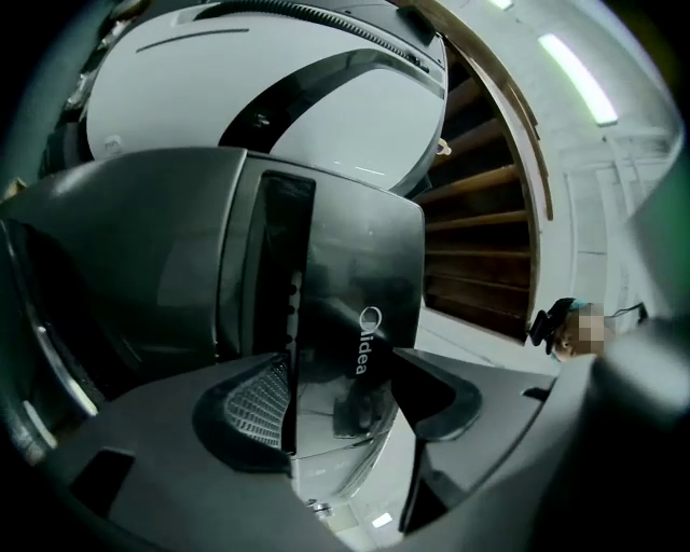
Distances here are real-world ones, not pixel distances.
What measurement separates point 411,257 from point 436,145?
0.375 meters

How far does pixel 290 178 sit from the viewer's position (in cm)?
8.1

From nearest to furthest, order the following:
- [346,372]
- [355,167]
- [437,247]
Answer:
[346,372], [355,167], [437,247]

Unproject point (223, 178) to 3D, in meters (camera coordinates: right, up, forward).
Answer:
(-0.062, 0.049, 0.066)

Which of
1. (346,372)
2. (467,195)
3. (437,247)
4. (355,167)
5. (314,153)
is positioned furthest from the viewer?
(437,247)

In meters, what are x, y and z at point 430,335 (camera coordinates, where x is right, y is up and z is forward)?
(1.154, -0.845, 1.957)

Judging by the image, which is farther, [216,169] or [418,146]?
[418,146]

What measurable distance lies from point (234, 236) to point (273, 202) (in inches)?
1.05

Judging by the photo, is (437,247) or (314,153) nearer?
(314,153)

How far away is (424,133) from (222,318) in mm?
437

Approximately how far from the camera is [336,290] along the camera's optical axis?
0.088 metres

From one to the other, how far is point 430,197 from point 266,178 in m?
1.573

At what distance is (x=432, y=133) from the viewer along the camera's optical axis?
0.266 m

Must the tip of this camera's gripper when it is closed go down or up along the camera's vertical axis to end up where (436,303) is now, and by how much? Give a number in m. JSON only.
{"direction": "down", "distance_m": 0.322}

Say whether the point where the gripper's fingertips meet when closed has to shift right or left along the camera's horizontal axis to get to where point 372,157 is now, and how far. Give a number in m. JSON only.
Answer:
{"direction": "right", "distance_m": 0.048}

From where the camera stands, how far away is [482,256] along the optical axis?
1.145 m

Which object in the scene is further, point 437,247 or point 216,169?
point 437,247

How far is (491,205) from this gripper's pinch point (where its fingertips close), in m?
1.340

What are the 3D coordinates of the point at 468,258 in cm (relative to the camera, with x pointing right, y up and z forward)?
(113.3, 13.5, 128.0)

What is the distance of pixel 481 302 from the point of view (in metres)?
1.234

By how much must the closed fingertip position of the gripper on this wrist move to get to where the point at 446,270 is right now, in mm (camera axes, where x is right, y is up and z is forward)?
(1040, 82, 1401)

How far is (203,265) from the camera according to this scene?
0.065 m

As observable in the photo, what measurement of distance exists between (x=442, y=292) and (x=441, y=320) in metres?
0.315

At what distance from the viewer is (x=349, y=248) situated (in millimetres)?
92

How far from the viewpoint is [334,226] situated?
0.291 ft

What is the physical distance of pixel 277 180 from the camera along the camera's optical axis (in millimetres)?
78

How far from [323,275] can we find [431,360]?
2.67 inches
